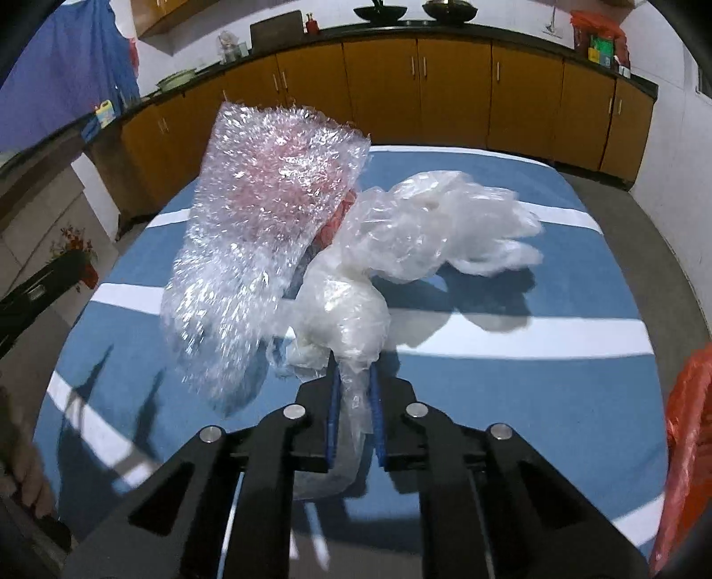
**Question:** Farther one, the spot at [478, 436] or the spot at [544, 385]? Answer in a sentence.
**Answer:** The spot at [544, 385] is further.

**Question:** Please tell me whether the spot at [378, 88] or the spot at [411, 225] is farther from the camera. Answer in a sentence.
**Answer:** The spot at [378, 88] is deeper.

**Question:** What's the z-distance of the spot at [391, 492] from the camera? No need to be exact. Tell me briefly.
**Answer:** Looks like 10 cm.

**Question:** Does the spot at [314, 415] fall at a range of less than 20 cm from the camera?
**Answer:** yes

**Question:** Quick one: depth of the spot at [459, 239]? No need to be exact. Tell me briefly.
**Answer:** 12 cm from the camera.

